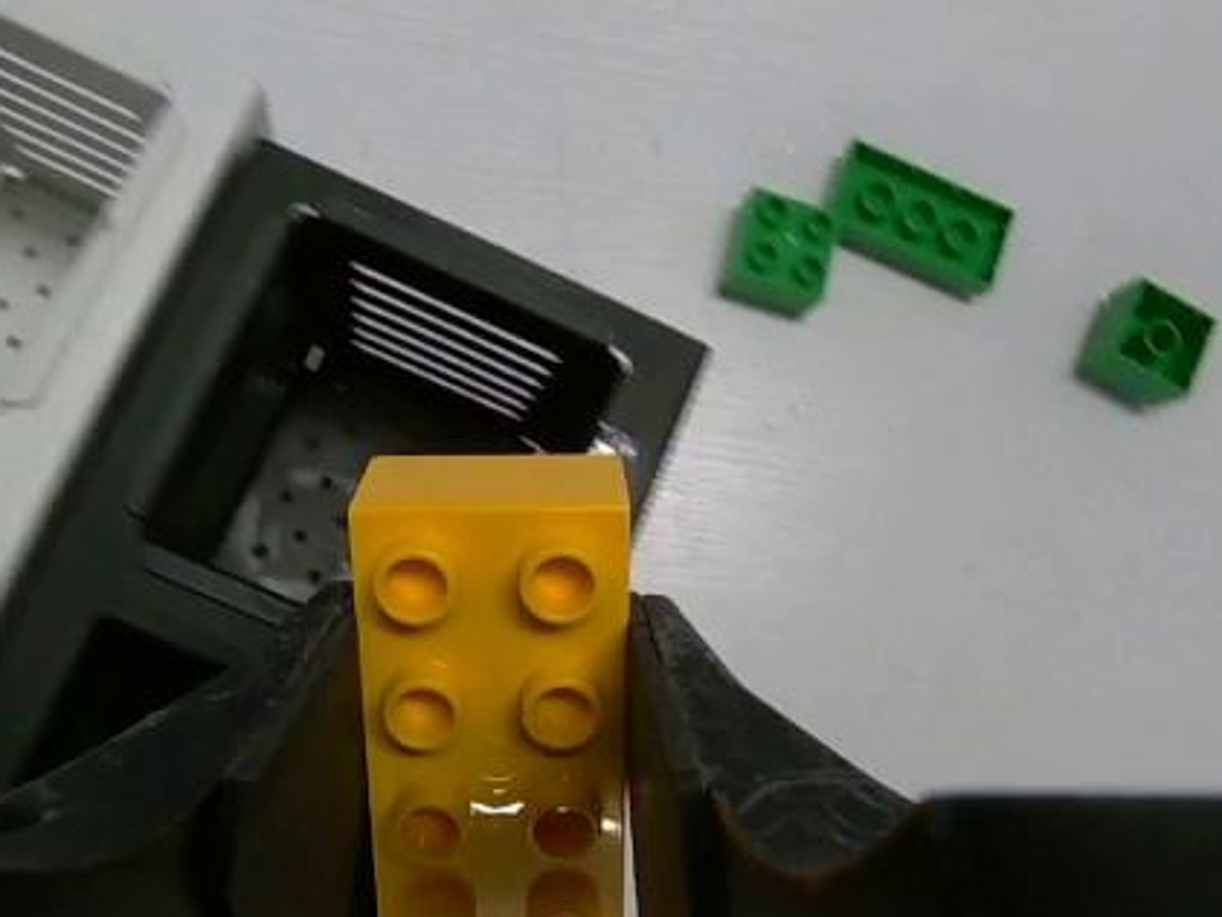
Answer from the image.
When shrinking the frame from the right edge only, which survives the crop longest, the green brick at (907,219) or the yellow-orange lego at (489,558)? -> the yellow-orange lego
An arm moving in from the image's left side grabs the first object it reaches horizontally. Which is it, the green brick at (907,219) or the yellow-orange lego at (489,558)? -> the yellow-orange lego
Would the yellow-orange lego at (489,558) lead if the green brick at (907,219) and the yellow-orange lego at (489,558) got reeled in toward the camera together? -> yes
